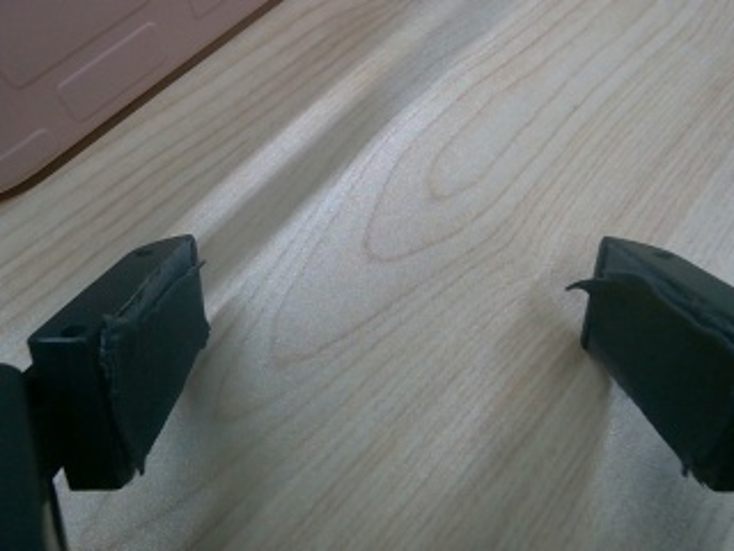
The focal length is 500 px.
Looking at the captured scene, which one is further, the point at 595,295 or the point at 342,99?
the point at 342,99

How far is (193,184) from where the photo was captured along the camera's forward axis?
124 mm

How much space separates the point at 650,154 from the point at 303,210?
0.302 ft

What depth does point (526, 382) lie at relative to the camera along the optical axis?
0.348ft

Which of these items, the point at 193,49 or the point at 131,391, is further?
the point at 193,49

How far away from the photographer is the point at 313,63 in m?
0.143

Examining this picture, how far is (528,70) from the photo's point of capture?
0.144m

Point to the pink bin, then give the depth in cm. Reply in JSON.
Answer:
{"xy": [44, 79], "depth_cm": 10.7}

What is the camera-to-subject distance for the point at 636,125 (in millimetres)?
136

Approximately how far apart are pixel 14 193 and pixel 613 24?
0.175 metres

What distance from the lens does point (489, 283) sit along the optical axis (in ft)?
0.378

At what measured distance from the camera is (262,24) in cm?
14.9

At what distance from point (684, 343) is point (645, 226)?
62 millimetres

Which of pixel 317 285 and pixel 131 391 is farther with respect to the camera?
pixel 317 285

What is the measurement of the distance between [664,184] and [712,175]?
1.4 cm

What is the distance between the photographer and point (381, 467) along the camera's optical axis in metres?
0.098

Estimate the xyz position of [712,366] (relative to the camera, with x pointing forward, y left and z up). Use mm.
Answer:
(66, -45, -12)

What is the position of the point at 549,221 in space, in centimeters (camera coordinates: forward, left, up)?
(12.3, -4.5, 1.3)
